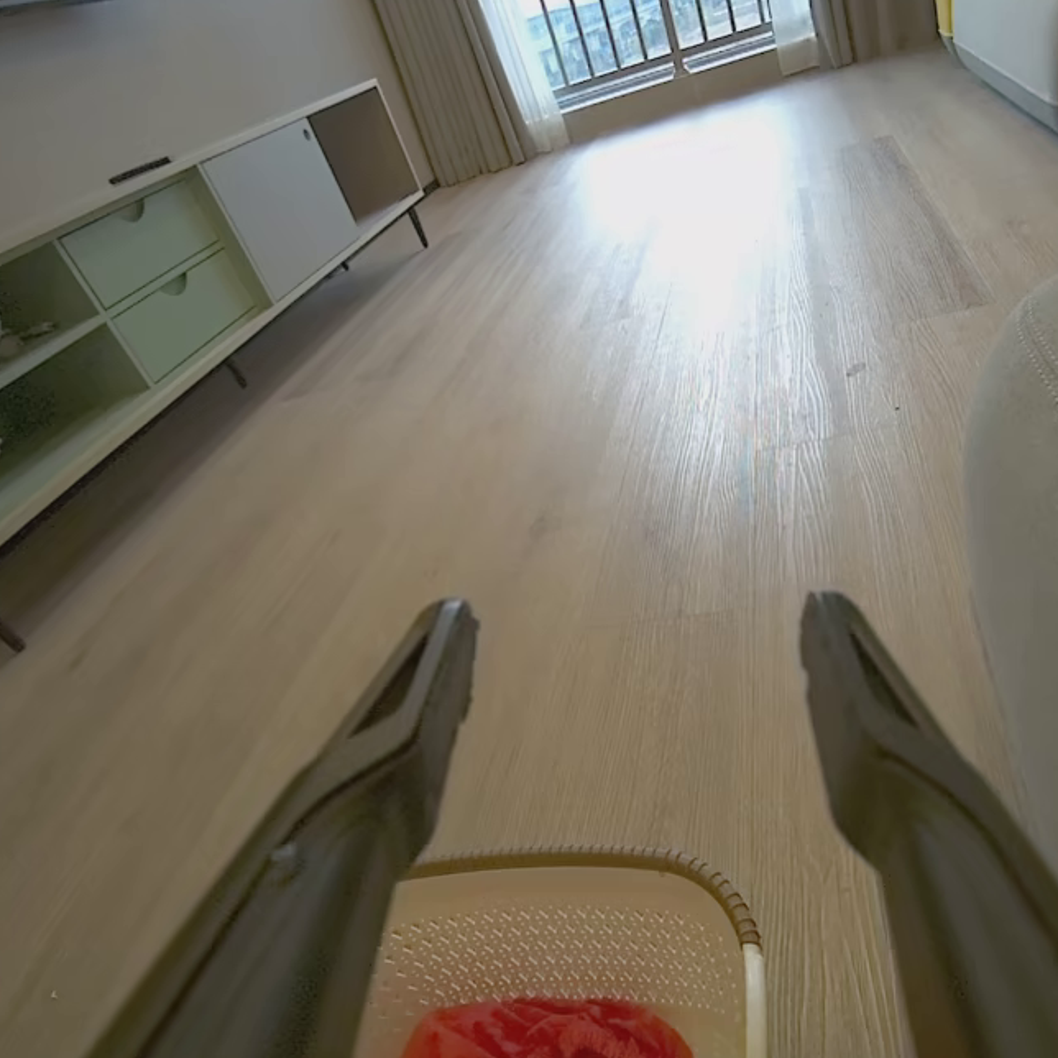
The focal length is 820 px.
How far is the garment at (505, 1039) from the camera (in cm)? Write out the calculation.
Real size ≈ 16.3 cm
Endpoints: (411, 1039), (682, 1039)
Apparent size = 682 − 411 = 271 px
Depth = focal length × real size ÷ apparent size = 820 × 16.3 ÷ 271 = 49.3 cm
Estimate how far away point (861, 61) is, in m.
3.05
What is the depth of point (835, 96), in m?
2.63
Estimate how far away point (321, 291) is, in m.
2.57
